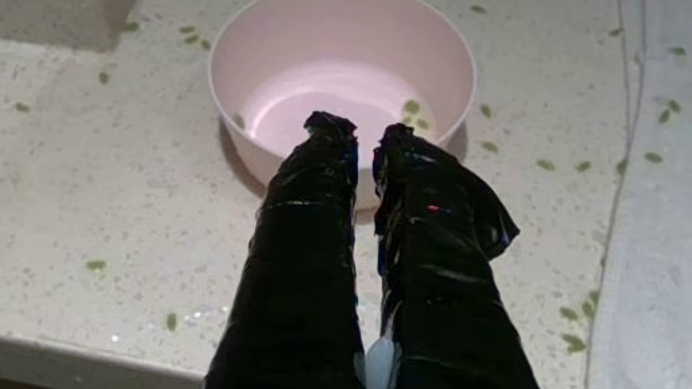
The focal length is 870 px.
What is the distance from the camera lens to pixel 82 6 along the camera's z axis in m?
0.440

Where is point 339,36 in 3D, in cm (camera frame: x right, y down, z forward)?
(-0.5, -8.1, 45.3)

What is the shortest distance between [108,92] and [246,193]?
97 millimetres

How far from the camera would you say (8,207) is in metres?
0.388

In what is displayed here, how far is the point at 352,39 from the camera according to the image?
0.454 m

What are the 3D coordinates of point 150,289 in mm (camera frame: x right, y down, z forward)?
(-86, 41, 368)

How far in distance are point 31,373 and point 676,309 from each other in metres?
0.281

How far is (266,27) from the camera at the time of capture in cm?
43.5

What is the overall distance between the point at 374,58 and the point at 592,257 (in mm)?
149

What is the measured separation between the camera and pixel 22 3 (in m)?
0.441

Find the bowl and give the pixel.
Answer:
(342, 64)

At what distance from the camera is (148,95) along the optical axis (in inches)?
17.45

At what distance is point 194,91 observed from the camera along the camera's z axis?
0.449 metres

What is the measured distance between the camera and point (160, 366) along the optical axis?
0.344 metres
